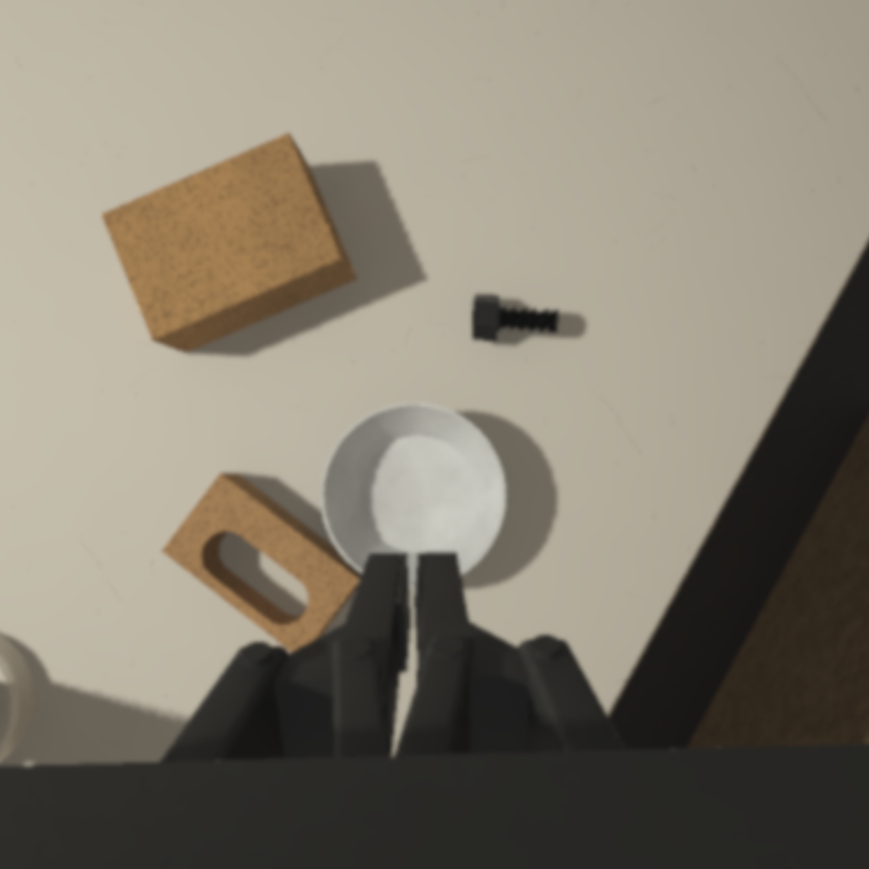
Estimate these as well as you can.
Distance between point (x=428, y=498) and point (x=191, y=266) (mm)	192 mm
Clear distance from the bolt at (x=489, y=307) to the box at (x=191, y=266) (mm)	75 mm
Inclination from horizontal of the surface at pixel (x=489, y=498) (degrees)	59°
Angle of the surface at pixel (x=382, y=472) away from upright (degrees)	89°
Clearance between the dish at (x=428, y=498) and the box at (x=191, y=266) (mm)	85 mm
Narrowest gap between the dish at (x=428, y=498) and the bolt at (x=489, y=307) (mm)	50 mm
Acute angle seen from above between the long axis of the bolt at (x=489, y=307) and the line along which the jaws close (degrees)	5°
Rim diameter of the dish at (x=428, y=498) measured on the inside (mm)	104 mm
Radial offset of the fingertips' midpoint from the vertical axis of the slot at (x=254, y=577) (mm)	131 mm
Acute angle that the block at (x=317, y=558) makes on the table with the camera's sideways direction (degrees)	37°
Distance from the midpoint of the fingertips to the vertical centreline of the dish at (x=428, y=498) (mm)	33 mm
